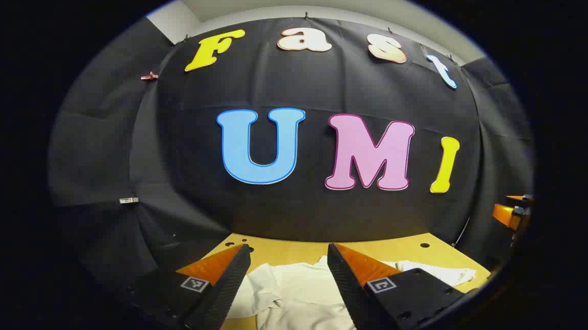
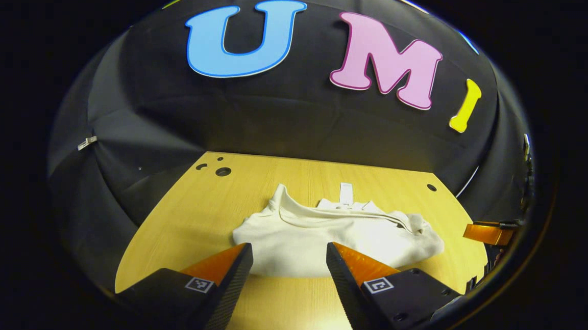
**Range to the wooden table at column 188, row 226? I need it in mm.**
Approximately 313 millimeters

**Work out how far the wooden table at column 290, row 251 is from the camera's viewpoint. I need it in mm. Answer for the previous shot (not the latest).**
Approximately 584 millimeters

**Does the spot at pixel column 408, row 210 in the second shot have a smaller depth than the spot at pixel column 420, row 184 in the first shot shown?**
Yes

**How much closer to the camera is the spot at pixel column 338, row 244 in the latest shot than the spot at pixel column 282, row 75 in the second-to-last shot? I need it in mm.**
407 millimeters

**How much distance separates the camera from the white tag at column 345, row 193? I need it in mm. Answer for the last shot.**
Approximately 466 millimeters

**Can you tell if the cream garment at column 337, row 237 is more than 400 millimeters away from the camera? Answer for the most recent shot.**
No

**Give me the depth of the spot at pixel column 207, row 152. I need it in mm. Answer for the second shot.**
Approximately 600 millimeters

